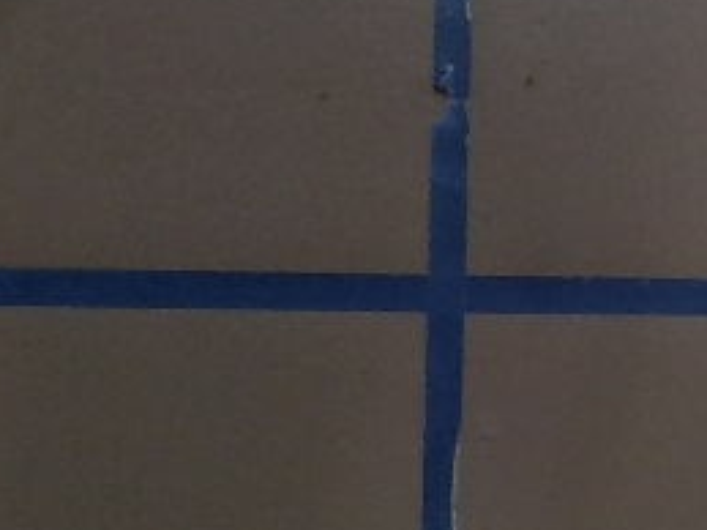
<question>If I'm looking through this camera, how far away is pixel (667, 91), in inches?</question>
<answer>13.3</answer>
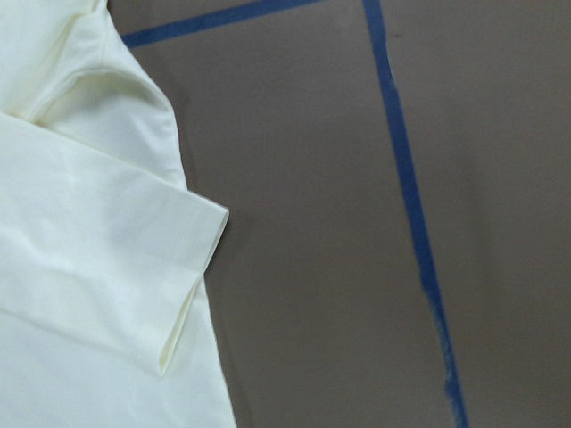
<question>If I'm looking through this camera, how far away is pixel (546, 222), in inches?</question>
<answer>9.6</answer>
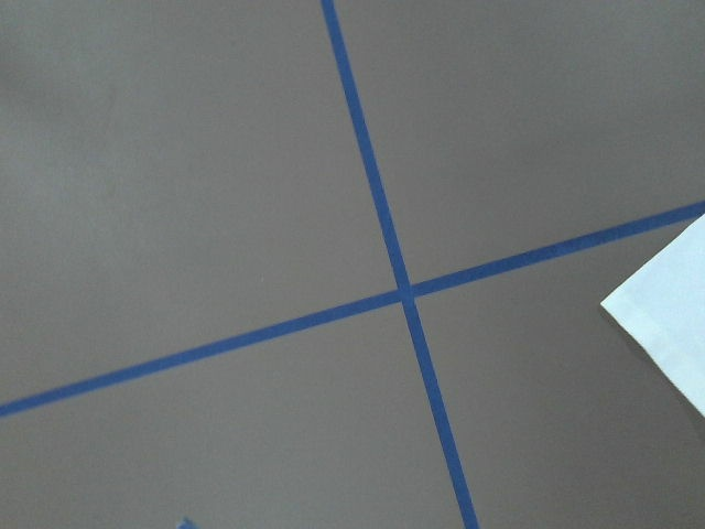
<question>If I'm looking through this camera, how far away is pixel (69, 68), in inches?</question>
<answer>17.3</answer>
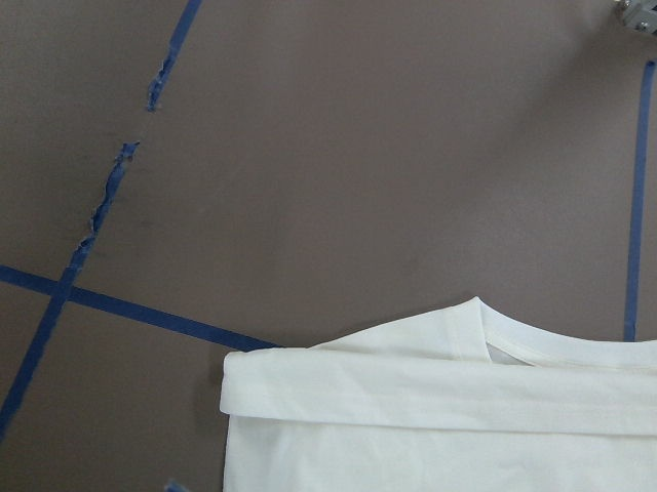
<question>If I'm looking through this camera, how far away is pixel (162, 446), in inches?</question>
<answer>11.7</answer>
